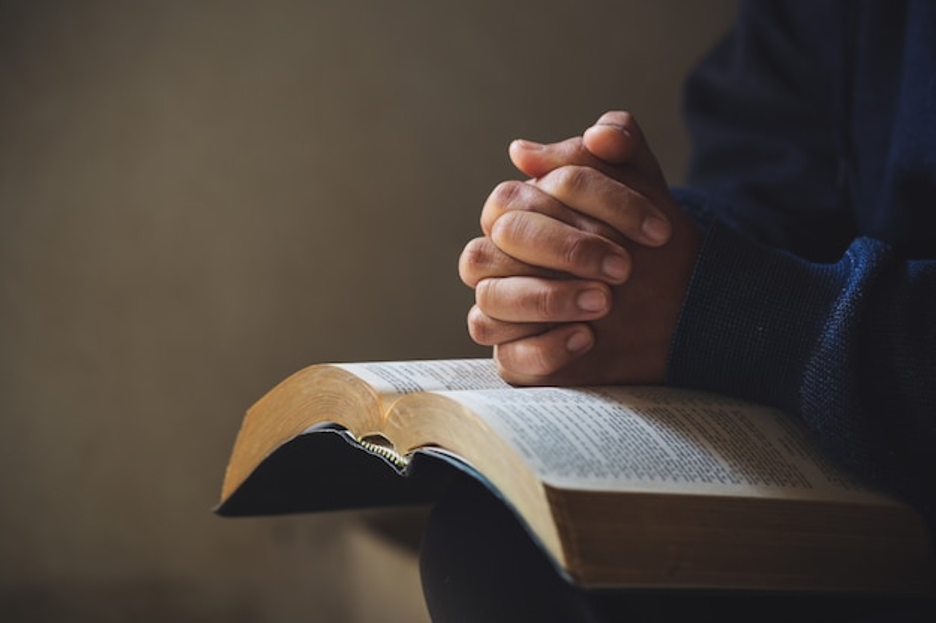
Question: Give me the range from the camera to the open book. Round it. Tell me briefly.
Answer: About 0.57 m from the camera.

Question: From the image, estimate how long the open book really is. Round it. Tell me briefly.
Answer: Around 0.27 m, longest side.

